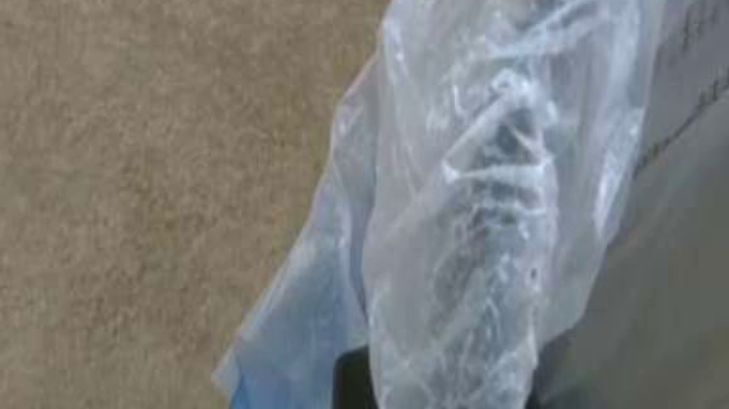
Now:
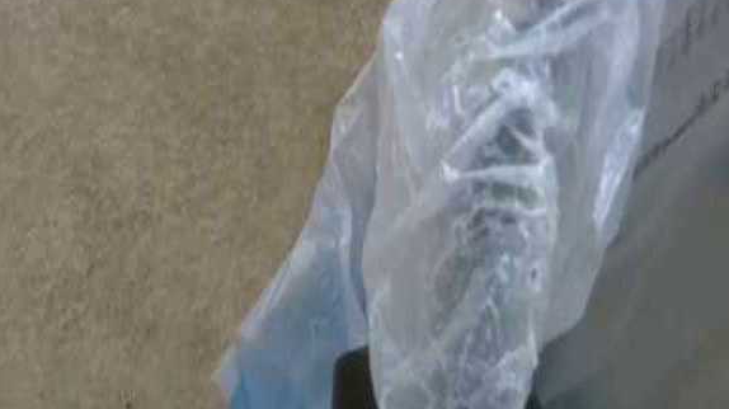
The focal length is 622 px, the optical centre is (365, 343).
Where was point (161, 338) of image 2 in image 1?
[215, 349]
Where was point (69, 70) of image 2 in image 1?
[122, 58]
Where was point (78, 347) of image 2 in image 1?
[128, 354]
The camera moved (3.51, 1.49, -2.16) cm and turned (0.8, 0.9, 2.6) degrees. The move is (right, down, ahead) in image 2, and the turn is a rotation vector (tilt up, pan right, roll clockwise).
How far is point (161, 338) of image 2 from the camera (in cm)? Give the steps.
Same point in image 1: (215, 349)
Lens distortion: small
Corrected for the turn = (215, 349) rotated by (-0.8, -0.9, -2.6) degrees = (205, 365)
Shift in x = 205 - 161 = 44 px
Pixels from centre = 205 - 365 = -160 px
Depth = (focal length × move right - pixels from centre × move ahead) / shift = (622 × 3.51 - (-160) × (-2.16)) / 44 = (2183.22 - 345.6) / 44 = 1837.62 / 44 = 41.8 cm
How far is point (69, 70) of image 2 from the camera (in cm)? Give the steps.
Same point in image 1: (122, 58)
Lens distortion: small, but non-square pixels can throw off triangulation
Depth ≈ 45.9 cm
